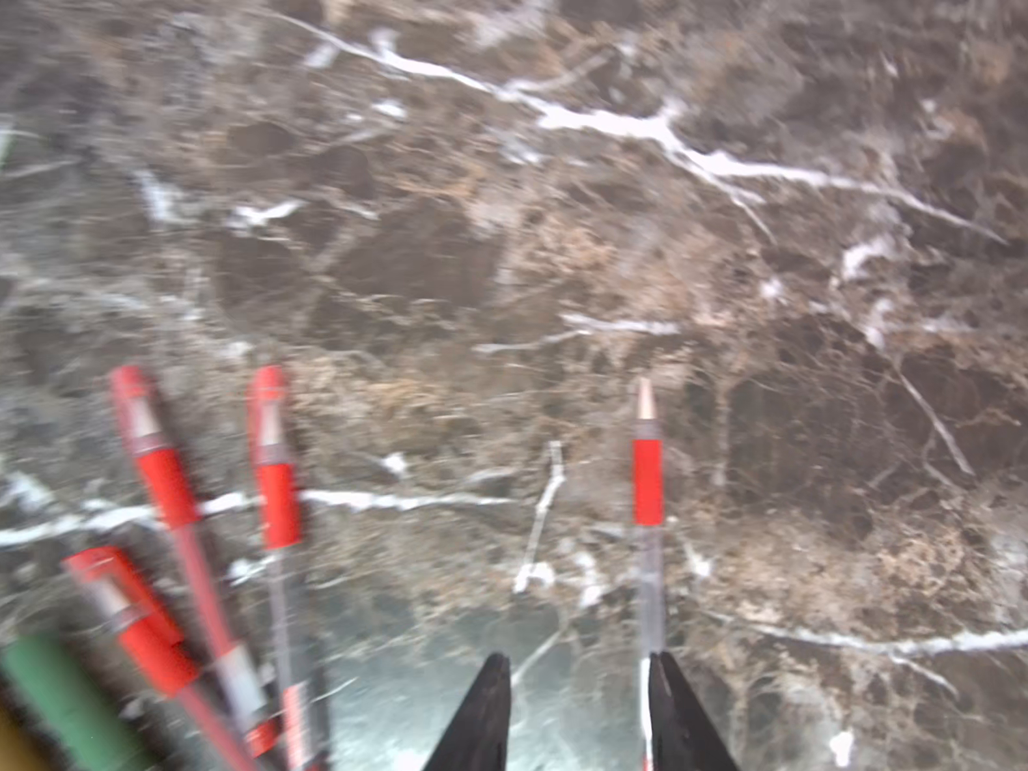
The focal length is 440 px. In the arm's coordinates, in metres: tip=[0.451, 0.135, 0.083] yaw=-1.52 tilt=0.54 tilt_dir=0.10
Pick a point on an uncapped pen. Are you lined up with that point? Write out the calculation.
Uncapped pen: at (648, 488)
Going straight down, the gripper lands at: (582, 548)
Offset right in the picture ≈ 0.025 m
Offset up in the picture ≈ 0.022 m
Picture right, in the arm's axes = (cos(yaw), sin(yaw)) = (cos(-1.52), sin(-1.52)) = (0.051, -0.999)
Picture up, in the arm's axes = (-sin(yaw), cos(yaw)) = (0.999, 0.051)
Move = offset right · picture right + offset up · picture up = 0.025 · (0.051, -0.999) + 0.022 · (0.999, 0.051) = (0.023, -0.024) m
New position = tip + move = (0.451, 0.135) + (0.023, -0.024) = (0.474, 0.111) m
Distance to move = √(0.023² + (-0.024)²) = 0.033 m
Lined up (within 0.02 m)? 0.033 ≥ 0.02, so no
